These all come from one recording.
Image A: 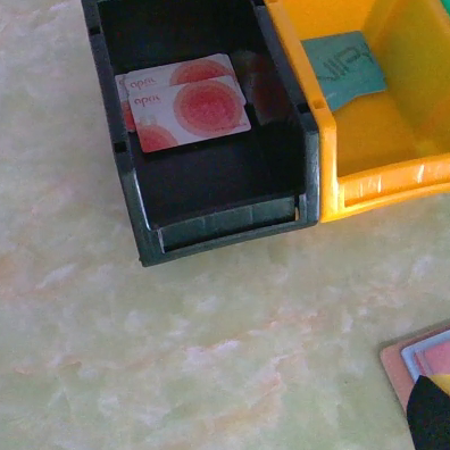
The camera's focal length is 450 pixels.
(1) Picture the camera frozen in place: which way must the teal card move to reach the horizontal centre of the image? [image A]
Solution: left
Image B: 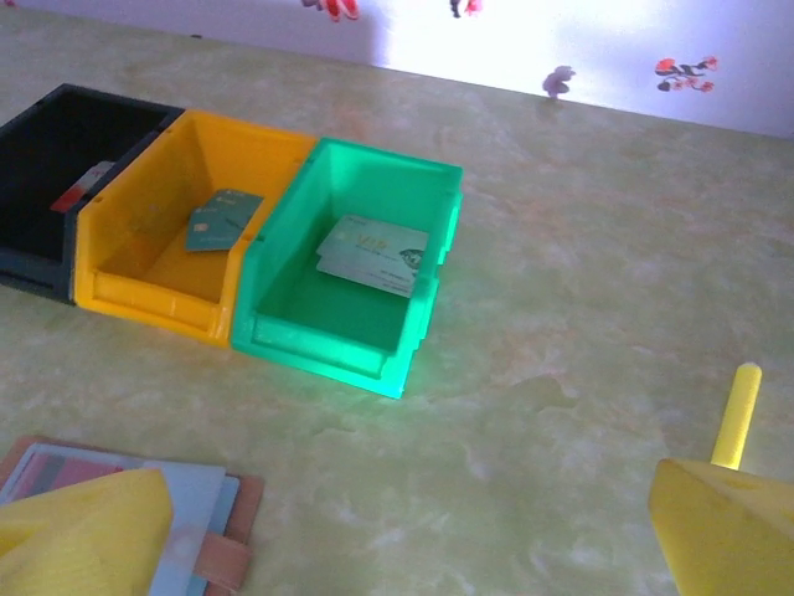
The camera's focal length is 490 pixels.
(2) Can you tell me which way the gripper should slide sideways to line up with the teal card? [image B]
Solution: left
